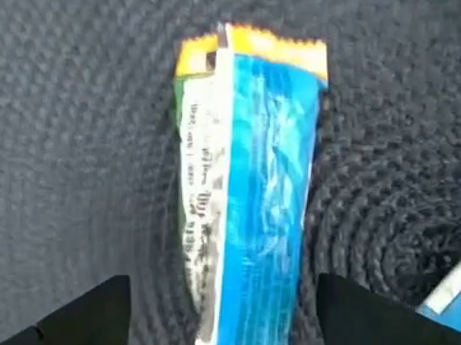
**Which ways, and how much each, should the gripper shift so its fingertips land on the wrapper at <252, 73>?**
Should be 0.2 inches right, 2.2 inches up and 0.3 inches forward.

